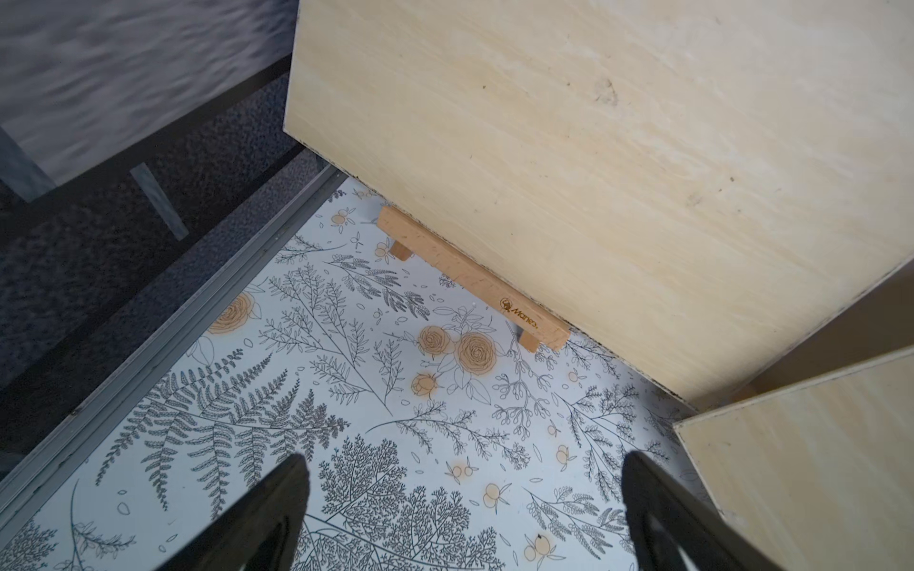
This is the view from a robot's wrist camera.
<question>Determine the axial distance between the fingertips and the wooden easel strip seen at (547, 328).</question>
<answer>around 15.9 centimetres</answer>
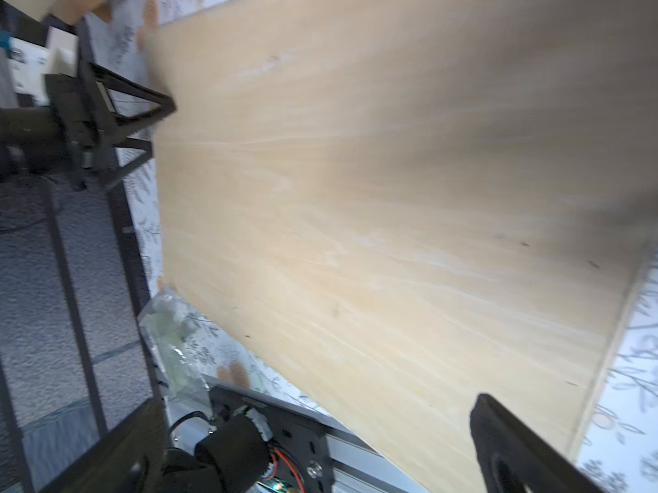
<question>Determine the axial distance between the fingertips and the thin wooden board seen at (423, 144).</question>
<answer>around 11.9 centimetres</answer>
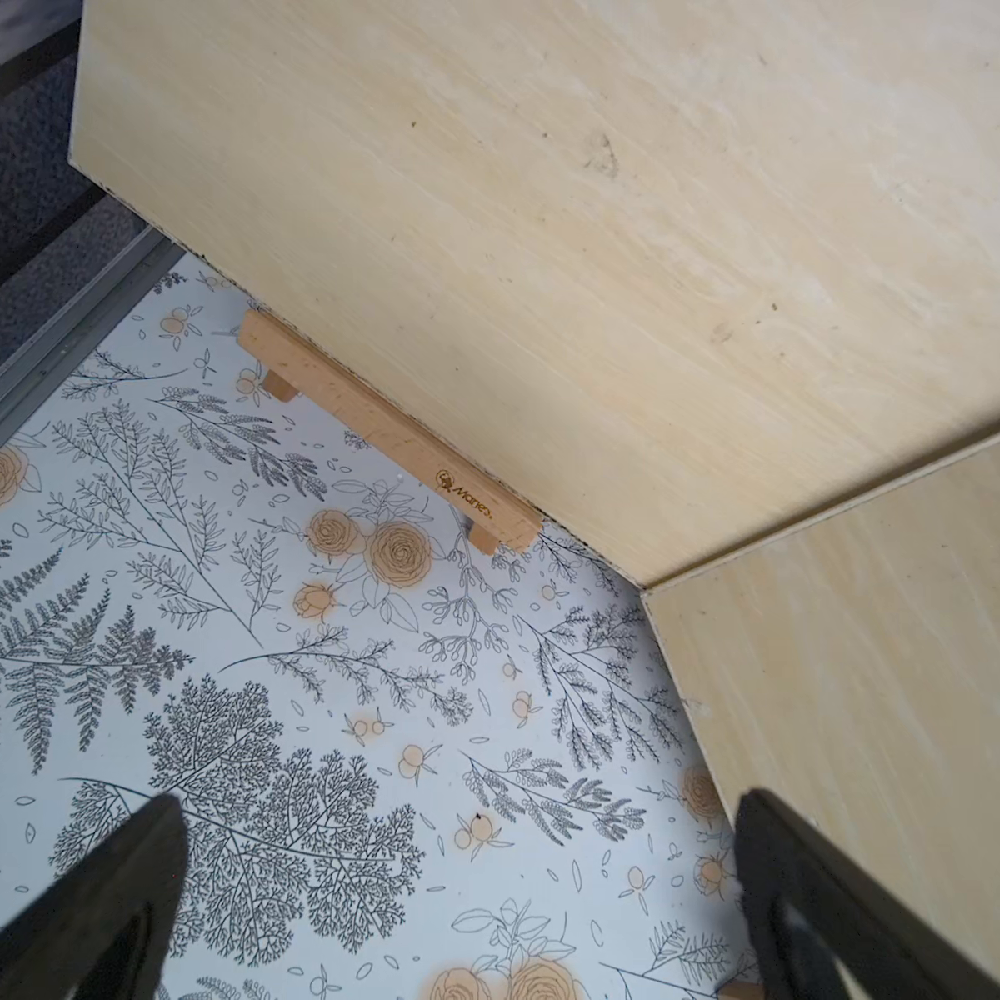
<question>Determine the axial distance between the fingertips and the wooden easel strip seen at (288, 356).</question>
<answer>around 23.9 centimetres</answer>
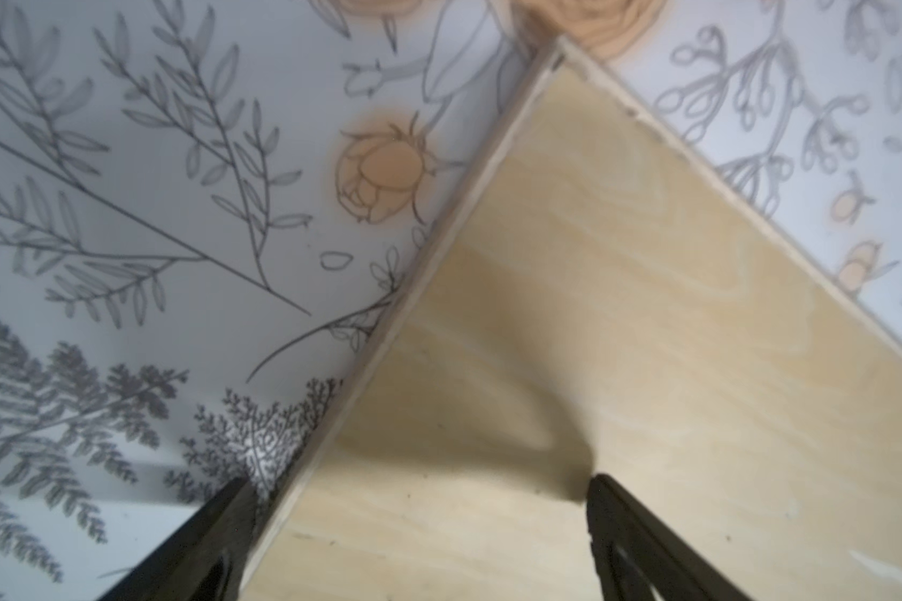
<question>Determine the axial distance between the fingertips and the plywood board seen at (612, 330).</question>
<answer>around 1.7 centimetres</answer>
